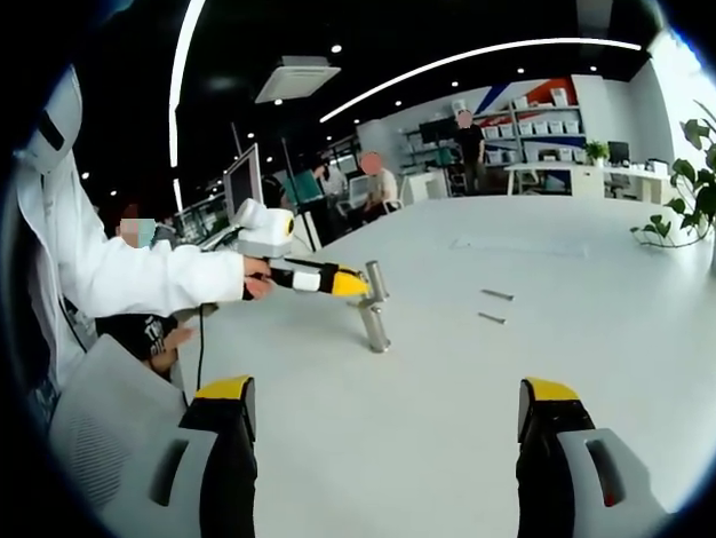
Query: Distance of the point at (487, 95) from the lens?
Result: 3917 mm.
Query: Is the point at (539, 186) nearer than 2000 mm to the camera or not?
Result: Nope.
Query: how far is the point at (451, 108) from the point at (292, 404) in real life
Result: 6302 mm.
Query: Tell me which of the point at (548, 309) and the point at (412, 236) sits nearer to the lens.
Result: The point at (548, 309).
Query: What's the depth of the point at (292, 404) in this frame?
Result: 225 mm.
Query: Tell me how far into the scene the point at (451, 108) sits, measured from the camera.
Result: 4551 mm.
